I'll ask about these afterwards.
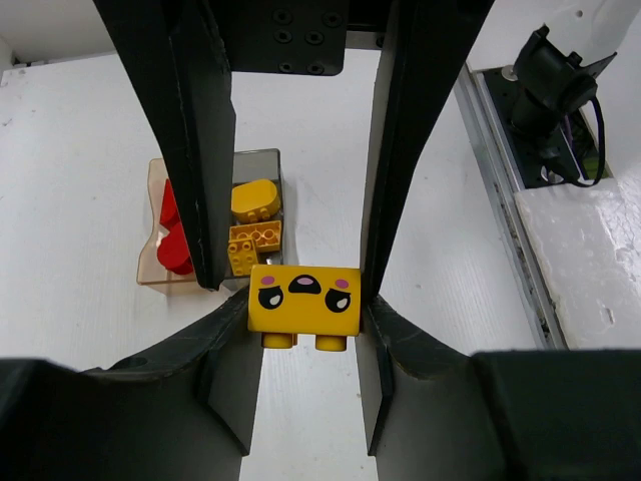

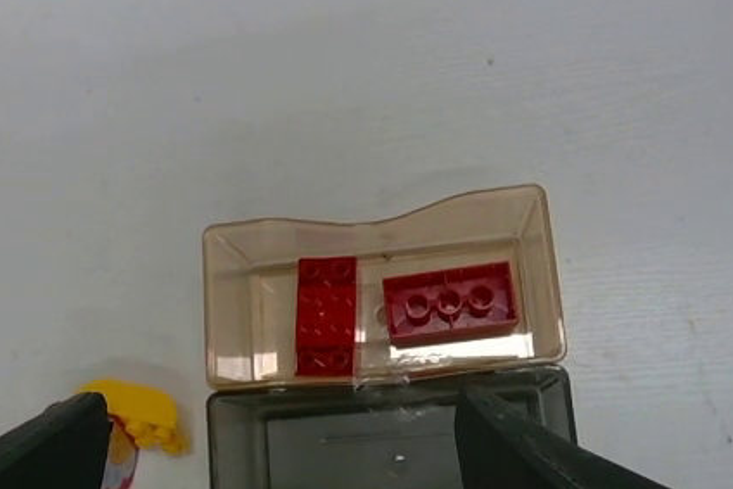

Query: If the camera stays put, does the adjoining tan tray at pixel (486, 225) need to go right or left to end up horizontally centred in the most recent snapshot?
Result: left
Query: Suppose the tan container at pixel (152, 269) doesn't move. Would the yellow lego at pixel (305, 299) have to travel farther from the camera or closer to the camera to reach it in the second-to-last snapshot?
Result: farther
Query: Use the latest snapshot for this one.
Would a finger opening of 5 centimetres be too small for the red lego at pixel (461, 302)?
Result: no
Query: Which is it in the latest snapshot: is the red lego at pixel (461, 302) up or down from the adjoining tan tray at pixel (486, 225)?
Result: down
